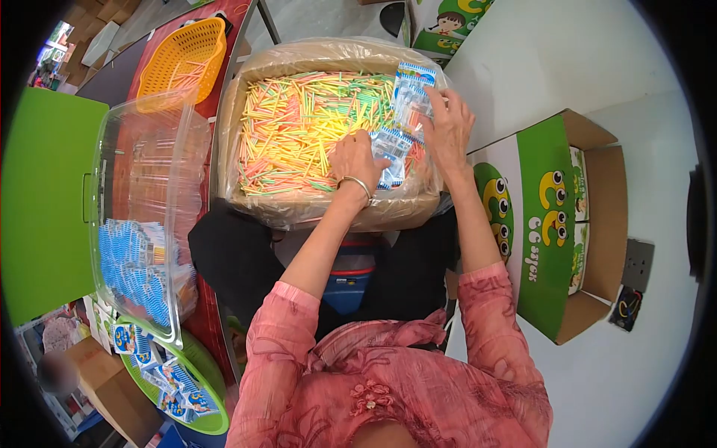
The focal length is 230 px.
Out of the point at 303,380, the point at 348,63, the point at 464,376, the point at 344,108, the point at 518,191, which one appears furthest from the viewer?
the point at 344,108

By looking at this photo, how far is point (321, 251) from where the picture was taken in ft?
1.010

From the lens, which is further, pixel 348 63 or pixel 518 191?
pixel 348 63

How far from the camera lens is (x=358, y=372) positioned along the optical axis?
0.888 ft

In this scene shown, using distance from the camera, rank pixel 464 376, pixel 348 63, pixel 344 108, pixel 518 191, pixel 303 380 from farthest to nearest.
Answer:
1. pixel 344 108
2. pixel 348 63
3. pixel 518 191
4. pixel 303 380
5. pixel 464 376

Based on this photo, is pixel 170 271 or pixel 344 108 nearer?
pixel 170 271

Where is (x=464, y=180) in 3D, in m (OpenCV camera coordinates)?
(0.173, -0.068, 0.323)

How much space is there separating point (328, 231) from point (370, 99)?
0.293 m

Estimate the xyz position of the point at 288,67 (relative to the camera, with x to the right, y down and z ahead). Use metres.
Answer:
(-0.124, -0.303, 0.359)

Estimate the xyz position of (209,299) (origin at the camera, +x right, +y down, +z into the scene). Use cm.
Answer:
(-30.8, 16.2, 41.2)

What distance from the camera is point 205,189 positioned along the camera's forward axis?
38.8 centimetres

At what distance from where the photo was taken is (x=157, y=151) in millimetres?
368

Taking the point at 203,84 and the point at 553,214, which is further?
the point at 203,84

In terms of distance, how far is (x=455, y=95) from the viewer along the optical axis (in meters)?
0.313

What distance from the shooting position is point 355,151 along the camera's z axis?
0.355 metres

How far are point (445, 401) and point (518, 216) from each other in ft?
0.952

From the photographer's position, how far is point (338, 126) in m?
0.440

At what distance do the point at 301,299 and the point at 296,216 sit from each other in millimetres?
157

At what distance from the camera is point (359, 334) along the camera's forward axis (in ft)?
1.235

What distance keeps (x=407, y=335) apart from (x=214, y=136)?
0.521 metres

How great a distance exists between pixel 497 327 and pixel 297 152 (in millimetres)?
451

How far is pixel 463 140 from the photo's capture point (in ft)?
1.058

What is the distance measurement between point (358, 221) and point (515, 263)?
0.299 m
